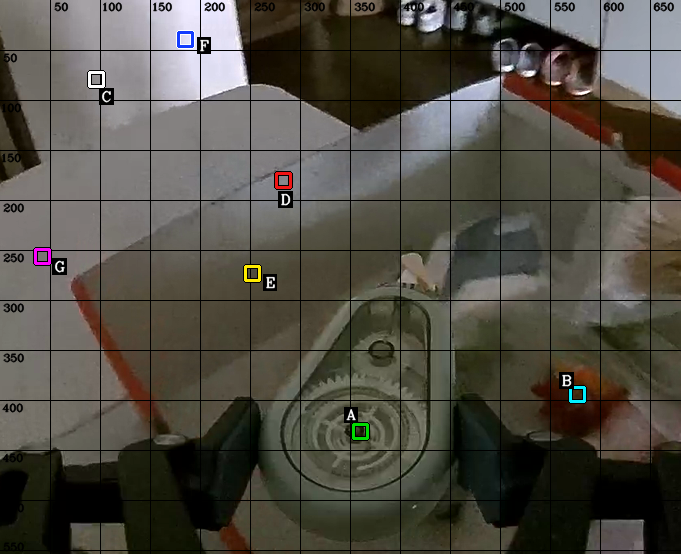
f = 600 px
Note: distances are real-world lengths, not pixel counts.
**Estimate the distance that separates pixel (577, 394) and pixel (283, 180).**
18.2 cm

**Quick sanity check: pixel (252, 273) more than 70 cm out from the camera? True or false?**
false

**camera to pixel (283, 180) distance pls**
29.5 cm

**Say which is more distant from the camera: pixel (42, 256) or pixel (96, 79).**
pixel (96, 79)

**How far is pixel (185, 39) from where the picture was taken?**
119.9 cm

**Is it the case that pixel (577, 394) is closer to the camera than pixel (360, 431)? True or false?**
false

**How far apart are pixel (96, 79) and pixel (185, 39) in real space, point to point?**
21.1 cm

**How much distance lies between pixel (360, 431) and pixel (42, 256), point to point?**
37.2 cm

